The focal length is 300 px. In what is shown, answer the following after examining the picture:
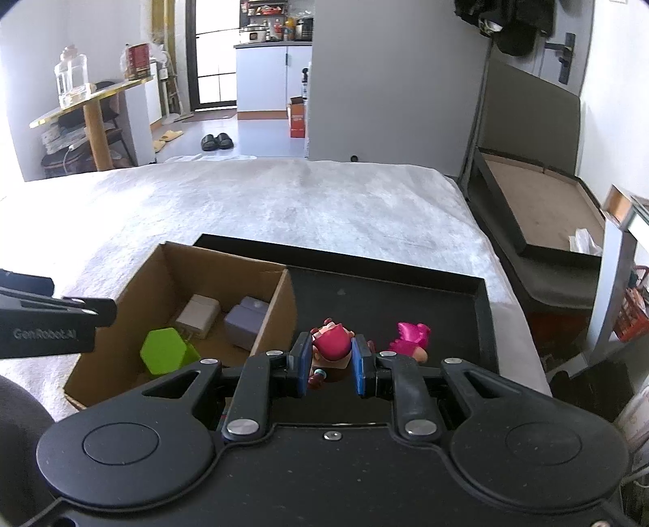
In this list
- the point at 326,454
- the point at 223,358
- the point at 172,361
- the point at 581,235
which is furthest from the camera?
the point at 581,235

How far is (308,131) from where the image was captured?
1533mm

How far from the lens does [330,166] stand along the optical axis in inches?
27.22

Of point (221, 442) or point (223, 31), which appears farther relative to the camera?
point (223, 31)

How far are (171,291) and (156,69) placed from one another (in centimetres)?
304.6

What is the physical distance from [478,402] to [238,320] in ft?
0.854

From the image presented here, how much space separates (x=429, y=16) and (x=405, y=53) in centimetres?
25.4

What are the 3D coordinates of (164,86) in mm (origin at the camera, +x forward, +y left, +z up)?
(2308, 1707, 1824)

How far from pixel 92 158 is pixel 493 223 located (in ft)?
5.801

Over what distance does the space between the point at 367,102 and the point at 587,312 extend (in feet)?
4.544

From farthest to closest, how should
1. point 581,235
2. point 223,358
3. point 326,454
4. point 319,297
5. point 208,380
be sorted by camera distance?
point 581,235 → point 319,297 → point 223,358 → point 208,380 → point 326,454

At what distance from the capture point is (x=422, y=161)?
161.4 centimetres

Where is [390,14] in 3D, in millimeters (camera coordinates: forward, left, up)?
(1061, -275, 1217)

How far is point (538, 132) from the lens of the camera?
65.9 cm

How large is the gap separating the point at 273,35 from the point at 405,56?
159.1 centimetres

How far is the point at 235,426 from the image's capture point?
2.16 inches

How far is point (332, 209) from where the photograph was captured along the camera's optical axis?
0.555 metres

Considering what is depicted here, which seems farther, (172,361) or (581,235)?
(581,235)

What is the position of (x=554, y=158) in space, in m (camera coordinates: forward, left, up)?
(0.686, -0.664, 0.327)

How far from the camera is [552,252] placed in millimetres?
471

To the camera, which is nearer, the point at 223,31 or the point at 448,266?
the point at 448,266

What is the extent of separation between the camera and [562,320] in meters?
0.531

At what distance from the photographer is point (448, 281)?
1.269 ft
